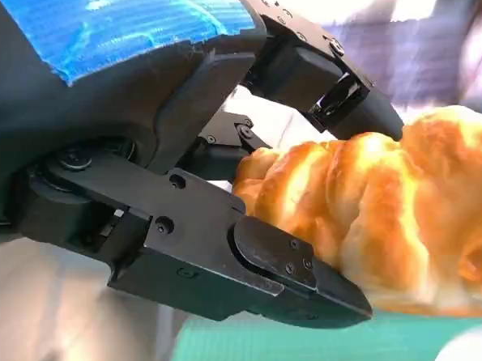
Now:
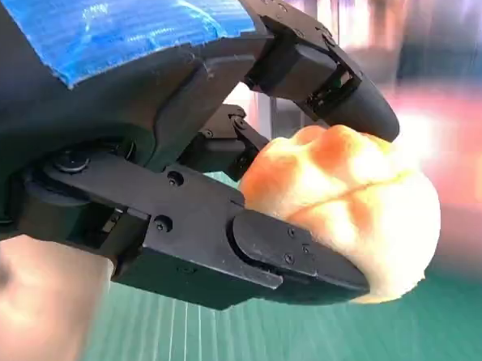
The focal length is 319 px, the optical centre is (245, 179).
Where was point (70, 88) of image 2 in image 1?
on the gripper
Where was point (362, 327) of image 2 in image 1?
out of view
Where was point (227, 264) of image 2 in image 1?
moved
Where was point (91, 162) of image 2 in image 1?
on the gripper
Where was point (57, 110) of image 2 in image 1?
on the gripper
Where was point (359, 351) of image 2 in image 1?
out of view
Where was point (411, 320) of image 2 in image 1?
out of view
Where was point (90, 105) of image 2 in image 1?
on the gripper
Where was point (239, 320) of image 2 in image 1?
out of view
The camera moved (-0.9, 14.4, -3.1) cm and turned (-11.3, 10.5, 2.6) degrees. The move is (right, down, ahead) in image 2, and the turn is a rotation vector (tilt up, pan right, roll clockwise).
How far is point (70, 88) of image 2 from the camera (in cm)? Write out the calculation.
Same point in image 1: it moves with the camera, so can't triangulate
Depth ≈ 5.2 cm
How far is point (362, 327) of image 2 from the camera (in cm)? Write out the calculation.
Same point in image 1: out of view, so can't triangulate
Depth ≈ 19.7 cm
